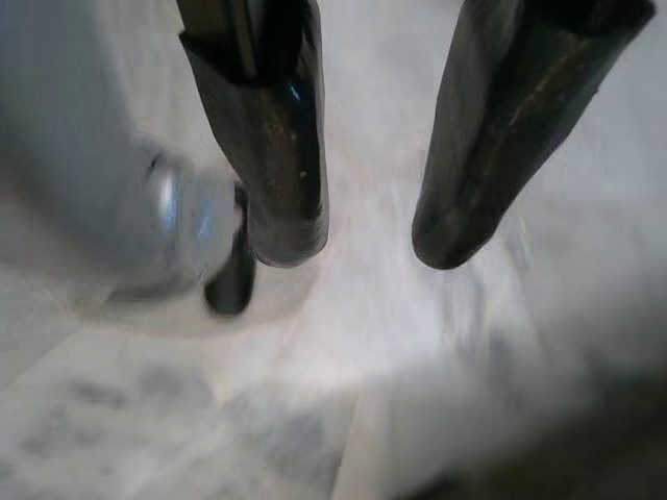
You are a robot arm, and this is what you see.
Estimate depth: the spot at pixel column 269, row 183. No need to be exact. 7 cm
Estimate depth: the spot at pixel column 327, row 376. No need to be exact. 61 cm
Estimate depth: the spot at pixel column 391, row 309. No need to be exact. 62 cm
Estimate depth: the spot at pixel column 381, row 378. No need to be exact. 61 cm
